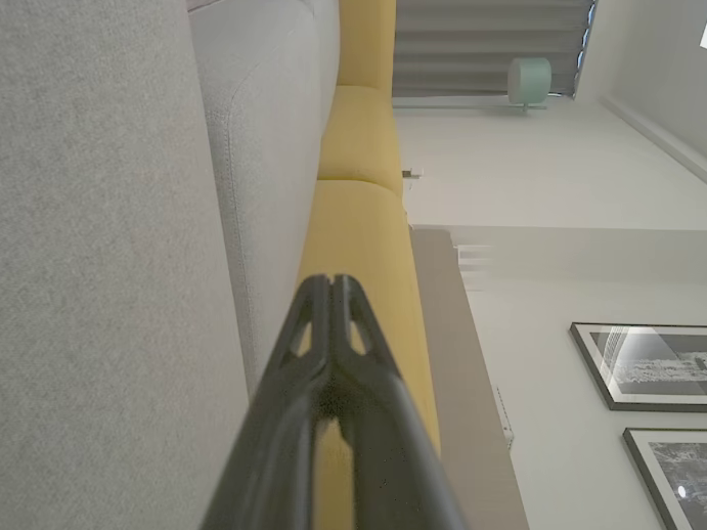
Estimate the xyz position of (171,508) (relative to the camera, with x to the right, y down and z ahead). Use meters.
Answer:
(-0.116, 0.155, 0.315)

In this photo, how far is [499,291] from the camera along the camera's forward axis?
7.338ft

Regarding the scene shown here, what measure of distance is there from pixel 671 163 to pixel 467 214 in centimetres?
139.8

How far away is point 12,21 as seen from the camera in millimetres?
162

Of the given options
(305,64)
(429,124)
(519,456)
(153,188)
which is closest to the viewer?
(153,188)

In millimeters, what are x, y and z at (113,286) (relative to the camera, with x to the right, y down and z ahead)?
(-116, 11, 236)

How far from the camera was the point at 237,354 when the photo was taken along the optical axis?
1.690ft

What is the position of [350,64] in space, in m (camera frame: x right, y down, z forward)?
(-0.018, -1.119, 2.758)

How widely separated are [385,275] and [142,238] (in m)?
1.074

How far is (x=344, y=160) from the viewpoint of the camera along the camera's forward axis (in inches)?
75.29

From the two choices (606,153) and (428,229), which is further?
(606,153)

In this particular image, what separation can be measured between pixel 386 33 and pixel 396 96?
3.458ft

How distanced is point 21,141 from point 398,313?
3.514ft

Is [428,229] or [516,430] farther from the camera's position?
[428,229]

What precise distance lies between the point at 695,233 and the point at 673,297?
28.7 cm

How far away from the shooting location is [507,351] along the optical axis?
6.334 feet

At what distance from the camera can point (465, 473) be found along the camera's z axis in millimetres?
1180

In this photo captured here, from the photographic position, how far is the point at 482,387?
55.47 inches

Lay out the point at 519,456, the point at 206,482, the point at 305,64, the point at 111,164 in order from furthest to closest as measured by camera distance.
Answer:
1. the point at 519,456
2. the point at 305,64
3. the point at 206,482
4. the point at 111,164

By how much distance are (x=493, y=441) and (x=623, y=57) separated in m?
3.427

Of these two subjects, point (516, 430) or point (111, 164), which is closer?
point (111, 164)

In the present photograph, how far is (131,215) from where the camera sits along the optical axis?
0.831ft

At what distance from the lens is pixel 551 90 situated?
148.28 inches
